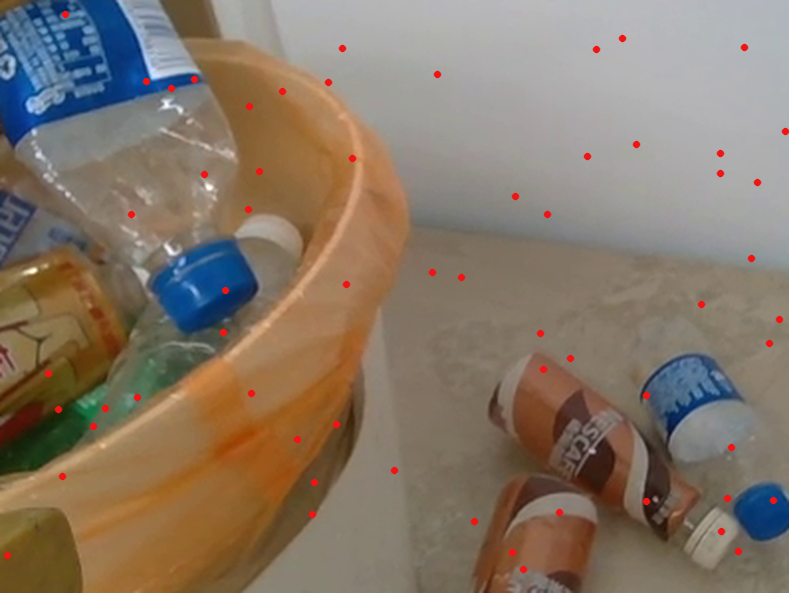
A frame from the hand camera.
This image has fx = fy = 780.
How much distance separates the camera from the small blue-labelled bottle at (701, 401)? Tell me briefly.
About 47.6 centimeters from the camera.
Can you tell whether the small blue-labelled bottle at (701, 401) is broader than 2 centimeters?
yes
